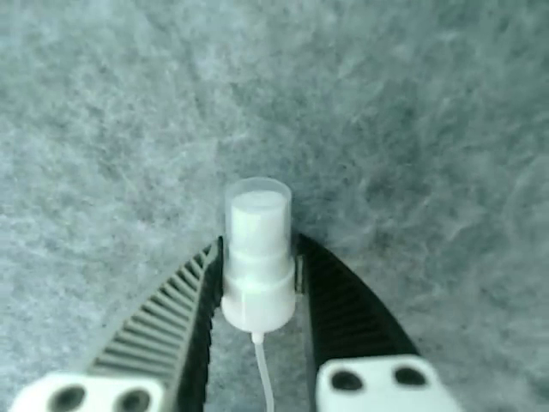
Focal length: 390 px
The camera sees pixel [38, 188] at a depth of 12.3 cm.
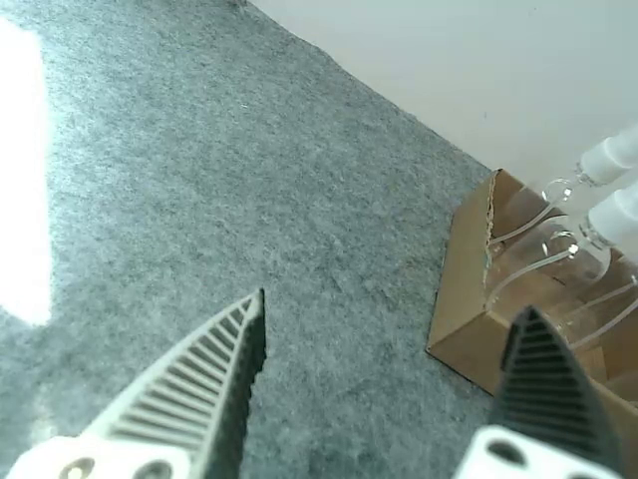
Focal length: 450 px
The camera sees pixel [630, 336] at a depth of 35.6 cm.
